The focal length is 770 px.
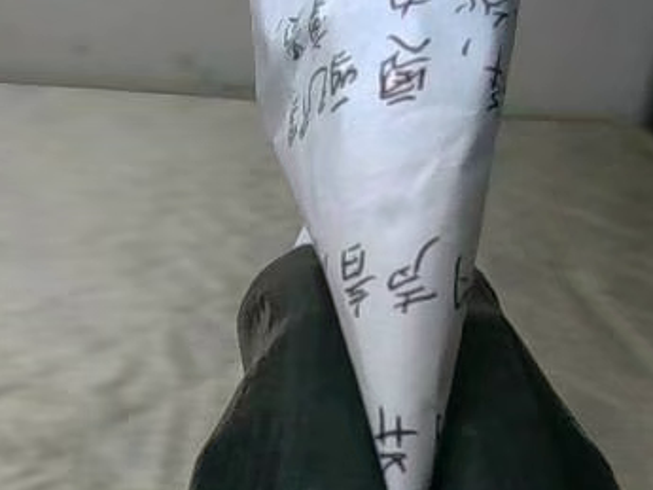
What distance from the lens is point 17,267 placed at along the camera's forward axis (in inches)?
32.74

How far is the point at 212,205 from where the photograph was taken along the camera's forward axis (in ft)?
3.256

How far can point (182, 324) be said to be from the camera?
0.771m

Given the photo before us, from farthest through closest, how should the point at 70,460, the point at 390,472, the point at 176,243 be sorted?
the point at 176,243 > the point at 70,460 > the point at 390,472

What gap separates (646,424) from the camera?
71.8cm

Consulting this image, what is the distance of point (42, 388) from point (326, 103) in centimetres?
66.2

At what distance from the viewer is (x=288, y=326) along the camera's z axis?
68 millimetres

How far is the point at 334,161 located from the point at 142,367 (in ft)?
2.202

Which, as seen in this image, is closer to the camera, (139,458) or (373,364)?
(373,364)

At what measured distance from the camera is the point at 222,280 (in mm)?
844

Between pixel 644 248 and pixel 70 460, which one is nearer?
pixel 70 460

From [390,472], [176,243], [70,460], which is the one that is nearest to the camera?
[390,472]

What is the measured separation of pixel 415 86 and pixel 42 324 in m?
0.747

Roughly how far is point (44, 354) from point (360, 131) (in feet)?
2.309

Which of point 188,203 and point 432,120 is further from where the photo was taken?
point 188,203

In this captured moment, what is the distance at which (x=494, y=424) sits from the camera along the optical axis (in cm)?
6.0

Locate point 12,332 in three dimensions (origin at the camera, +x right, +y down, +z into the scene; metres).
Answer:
(-0.304, 0.085, 0.736)

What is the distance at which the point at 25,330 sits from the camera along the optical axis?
738mm

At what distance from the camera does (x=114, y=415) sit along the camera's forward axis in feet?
2.130

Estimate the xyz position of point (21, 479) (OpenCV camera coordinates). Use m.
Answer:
(-0.233, 0.180, 0.581)

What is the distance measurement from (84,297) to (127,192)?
0.241 metres

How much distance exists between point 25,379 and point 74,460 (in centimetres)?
11.4

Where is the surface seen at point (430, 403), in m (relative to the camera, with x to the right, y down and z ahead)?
(0.008, 0.013, 0.061)
